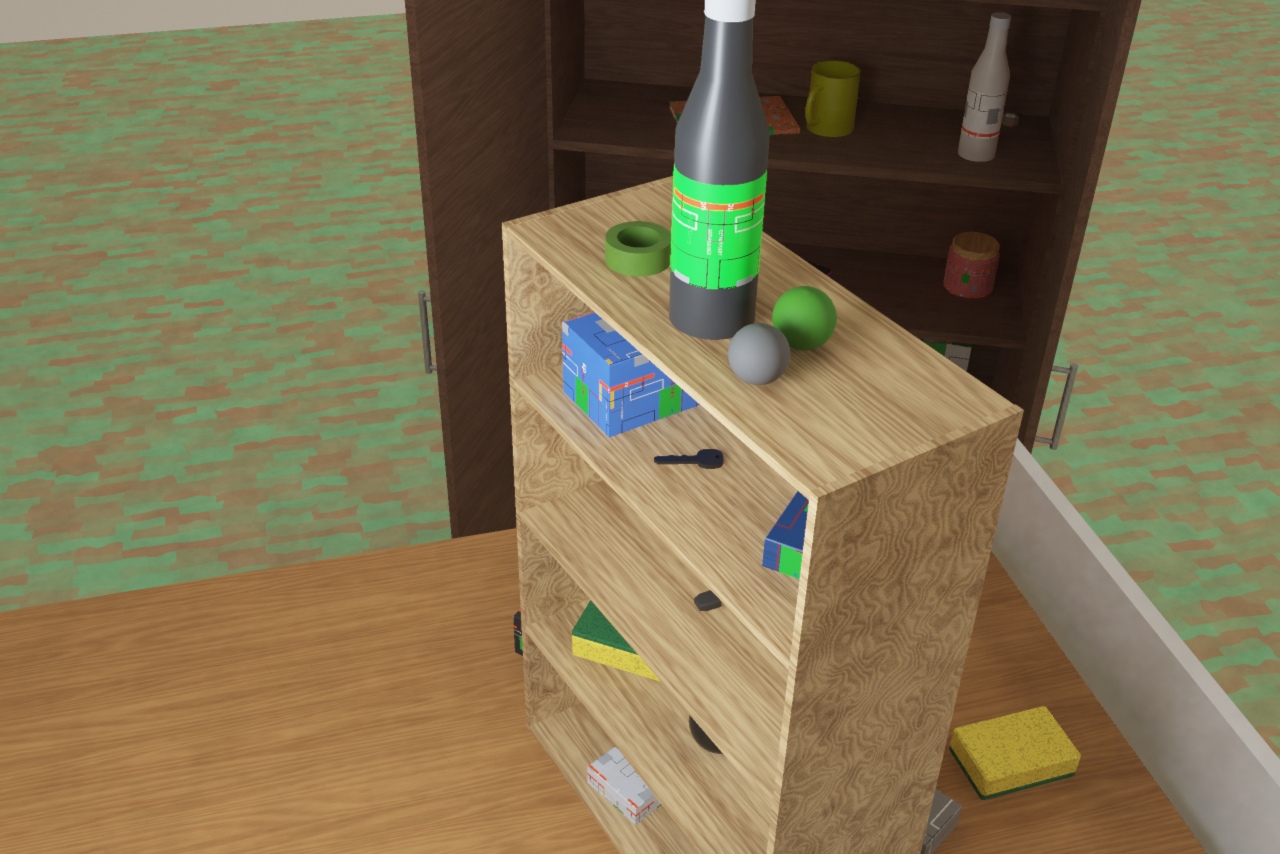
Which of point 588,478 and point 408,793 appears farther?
point 408,793

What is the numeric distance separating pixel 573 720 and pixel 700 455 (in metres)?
0.461

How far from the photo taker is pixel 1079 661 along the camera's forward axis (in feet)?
5.007

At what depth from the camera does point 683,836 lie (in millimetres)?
1273

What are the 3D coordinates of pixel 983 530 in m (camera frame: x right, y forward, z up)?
(0.231, 0.903, -0.069)

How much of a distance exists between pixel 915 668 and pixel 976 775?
430 millimetres

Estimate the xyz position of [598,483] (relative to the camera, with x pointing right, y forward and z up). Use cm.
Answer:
(-3.8, 124.0, -5.2)

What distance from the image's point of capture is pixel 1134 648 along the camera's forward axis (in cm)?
141.3

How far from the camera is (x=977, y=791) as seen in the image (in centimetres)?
132.5

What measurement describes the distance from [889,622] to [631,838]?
486 millimetres

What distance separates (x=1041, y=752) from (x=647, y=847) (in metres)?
0.403

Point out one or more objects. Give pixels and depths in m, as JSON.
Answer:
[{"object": "sponge", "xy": [1014, 752], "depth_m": 1.329}, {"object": "ball", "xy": [805, 317], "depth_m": 0.874}]

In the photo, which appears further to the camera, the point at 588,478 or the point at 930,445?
the point at 588,478

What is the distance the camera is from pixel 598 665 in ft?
4.109

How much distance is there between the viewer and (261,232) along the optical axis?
381.1 cm

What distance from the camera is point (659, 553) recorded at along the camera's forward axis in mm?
1165

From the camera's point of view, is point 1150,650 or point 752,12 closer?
point 752,12

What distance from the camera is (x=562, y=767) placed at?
133.6 centimetres
